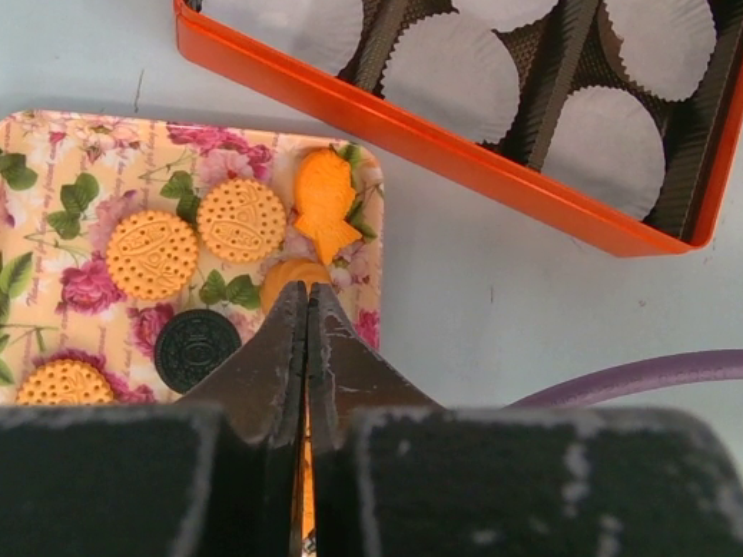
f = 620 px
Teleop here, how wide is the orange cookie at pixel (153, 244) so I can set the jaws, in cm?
4.6 centimeters
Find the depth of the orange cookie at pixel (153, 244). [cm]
32.8 centimeters
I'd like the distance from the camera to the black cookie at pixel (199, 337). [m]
0.328 meters
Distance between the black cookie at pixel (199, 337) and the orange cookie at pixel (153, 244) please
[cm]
5.5 centimeters
